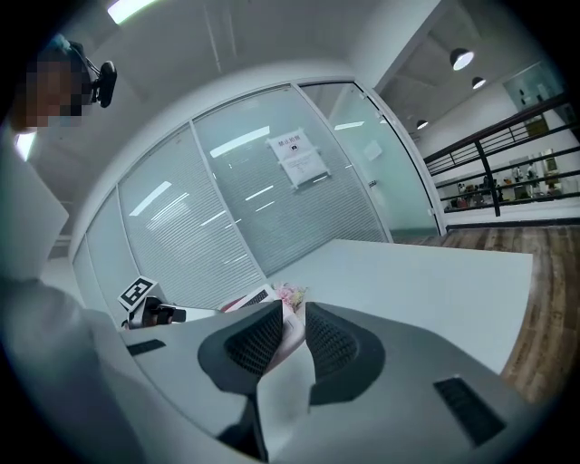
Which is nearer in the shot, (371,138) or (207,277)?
(207,277)

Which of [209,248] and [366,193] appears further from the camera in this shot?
[366,193]

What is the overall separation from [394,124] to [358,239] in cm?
161.7

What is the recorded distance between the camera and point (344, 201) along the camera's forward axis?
112.1cm

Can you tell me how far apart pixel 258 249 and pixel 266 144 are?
895 mm

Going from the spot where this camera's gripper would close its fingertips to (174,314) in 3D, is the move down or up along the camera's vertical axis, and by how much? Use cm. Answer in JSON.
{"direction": "down", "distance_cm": 5.8}

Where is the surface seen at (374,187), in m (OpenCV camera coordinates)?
(1.386, -0.784, 2.055)

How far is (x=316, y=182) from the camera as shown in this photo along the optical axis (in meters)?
1.096

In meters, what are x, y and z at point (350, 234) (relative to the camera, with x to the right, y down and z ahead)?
(0.492, 0.006, 1.120)

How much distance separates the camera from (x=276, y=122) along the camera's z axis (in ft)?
3.499

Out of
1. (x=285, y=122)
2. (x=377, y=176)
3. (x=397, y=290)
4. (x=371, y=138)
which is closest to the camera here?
(x=397, y=290)

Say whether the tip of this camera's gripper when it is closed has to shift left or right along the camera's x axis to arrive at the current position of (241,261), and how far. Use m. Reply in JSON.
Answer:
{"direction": "left", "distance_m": 0.385}

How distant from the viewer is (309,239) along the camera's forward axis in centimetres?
108.0

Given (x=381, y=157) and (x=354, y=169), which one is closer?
(x=354, y=169)

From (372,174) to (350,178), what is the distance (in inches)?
48.38

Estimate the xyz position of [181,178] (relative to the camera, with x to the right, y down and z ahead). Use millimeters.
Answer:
(-963, -475, 956)

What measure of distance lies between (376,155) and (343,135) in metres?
0.696

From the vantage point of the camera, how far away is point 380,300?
0.891 ft

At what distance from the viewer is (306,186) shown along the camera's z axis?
3.563 ft

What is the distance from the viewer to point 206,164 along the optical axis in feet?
3.206

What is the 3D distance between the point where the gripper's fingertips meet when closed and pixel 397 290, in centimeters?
31.0

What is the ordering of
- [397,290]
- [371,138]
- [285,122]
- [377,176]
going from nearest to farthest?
[397,290], [285,122], [371,138], [377,176]

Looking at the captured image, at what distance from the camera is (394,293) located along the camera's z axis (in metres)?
0.263

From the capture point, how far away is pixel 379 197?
6.788 feet

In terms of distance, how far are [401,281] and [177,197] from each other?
1.488 meters

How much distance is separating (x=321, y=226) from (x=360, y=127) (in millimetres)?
1785

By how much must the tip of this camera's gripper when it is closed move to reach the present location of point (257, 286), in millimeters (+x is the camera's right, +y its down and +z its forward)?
(-237, 321, 805)
